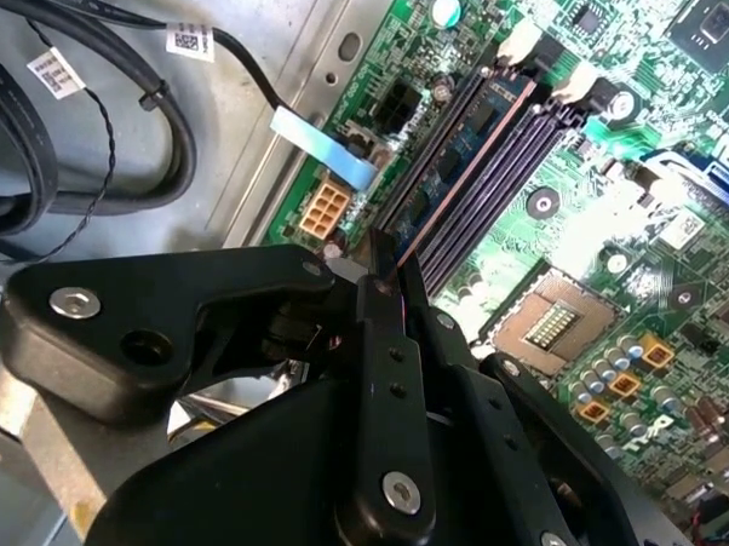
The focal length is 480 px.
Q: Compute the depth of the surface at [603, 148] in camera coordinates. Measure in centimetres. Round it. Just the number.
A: 16
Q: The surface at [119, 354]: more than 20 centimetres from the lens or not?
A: no
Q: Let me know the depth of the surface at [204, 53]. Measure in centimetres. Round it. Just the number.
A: 14
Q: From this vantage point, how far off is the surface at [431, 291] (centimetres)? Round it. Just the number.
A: 18
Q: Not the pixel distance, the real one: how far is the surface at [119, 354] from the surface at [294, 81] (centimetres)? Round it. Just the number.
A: 13
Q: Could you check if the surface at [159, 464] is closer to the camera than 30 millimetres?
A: no
